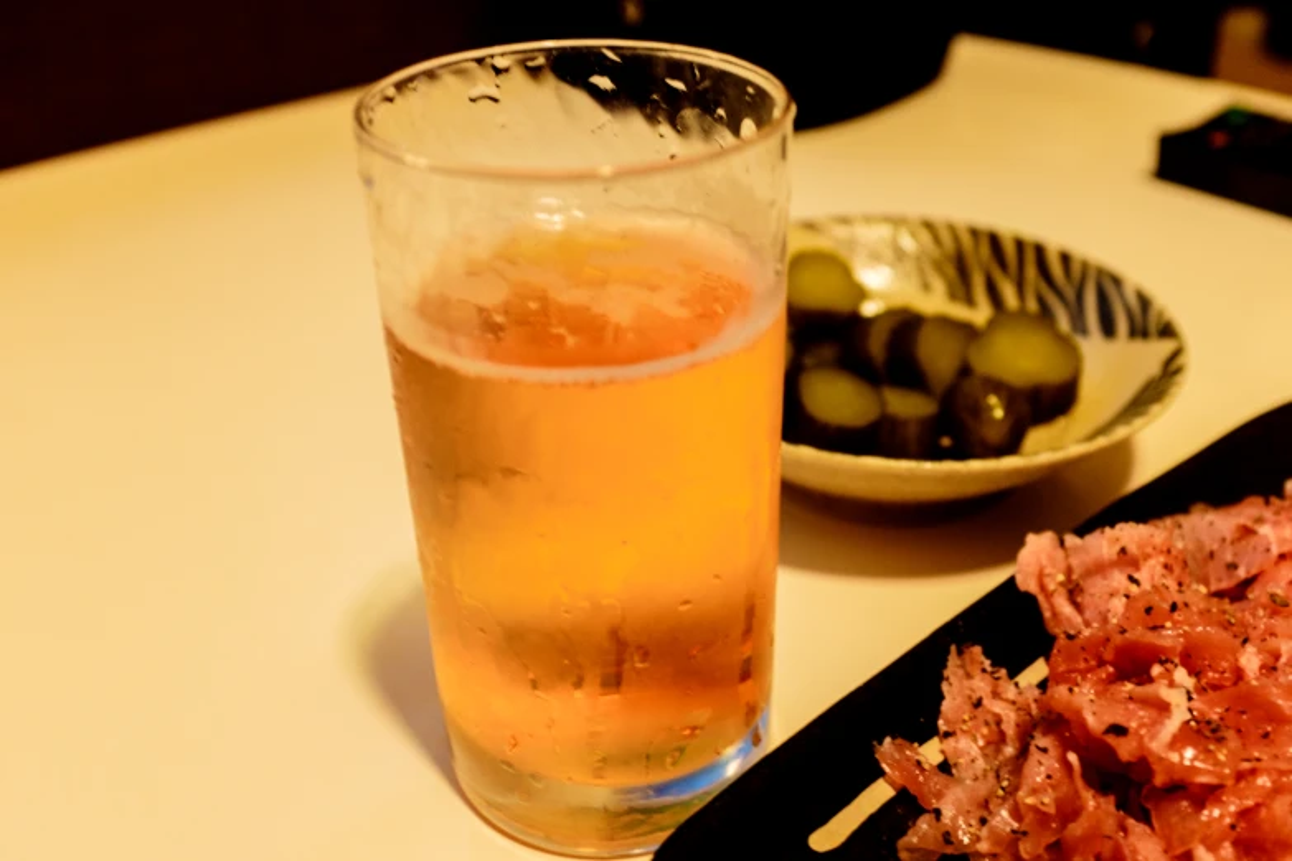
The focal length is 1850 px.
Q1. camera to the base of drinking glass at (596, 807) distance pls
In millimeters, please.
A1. around 297 mm

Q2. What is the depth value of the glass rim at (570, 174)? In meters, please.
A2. around 0.260 m

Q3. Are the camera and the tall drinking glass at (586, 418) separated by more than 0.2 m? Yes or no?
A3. yes

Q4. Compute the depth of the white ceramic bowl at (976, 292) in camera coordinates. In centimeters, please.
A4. around 44.8 cm

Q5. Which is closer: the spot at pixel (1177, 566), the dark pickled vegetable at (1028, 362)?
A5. the spot at pixel (1177, 566)

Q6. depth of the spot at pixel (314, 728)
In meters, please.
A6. around 0.331 m

